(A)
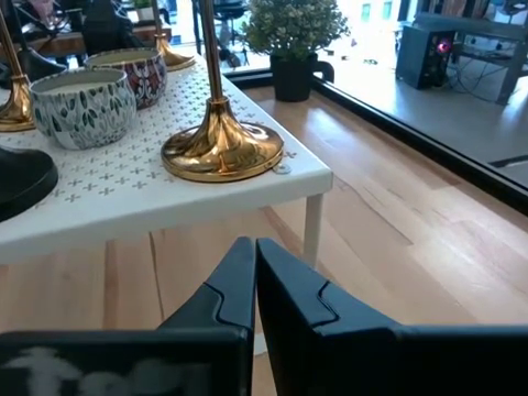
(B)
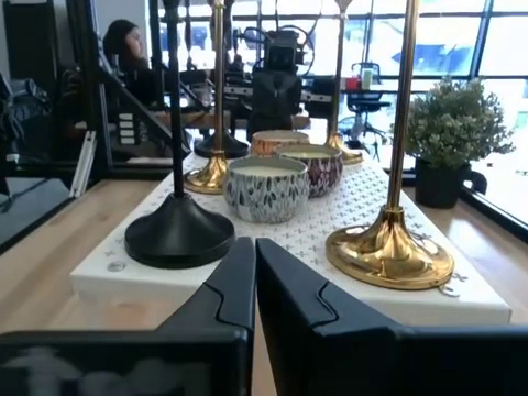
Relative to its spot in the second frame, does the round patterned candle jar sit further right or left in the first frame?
left
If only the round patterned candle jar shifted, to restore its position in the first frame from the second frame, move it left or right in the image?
left
